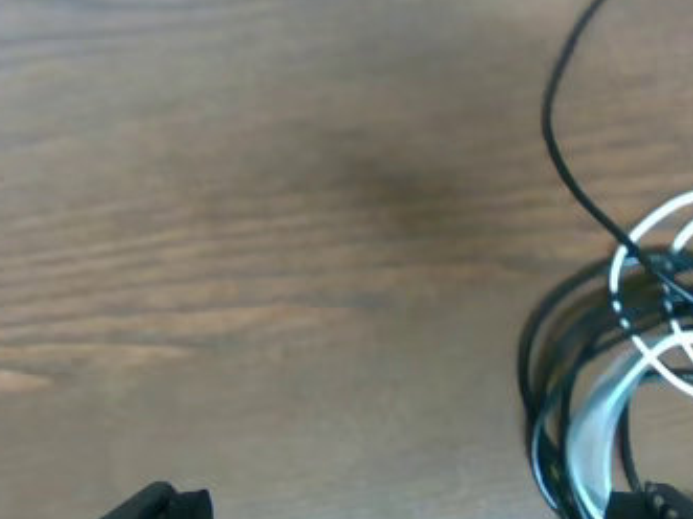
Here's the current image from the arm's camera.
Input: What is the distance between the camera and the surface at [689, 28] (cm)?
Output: 37
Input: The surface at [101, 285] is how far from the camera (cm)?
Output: 38
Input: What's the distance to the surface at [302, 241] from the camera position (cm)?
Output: 37
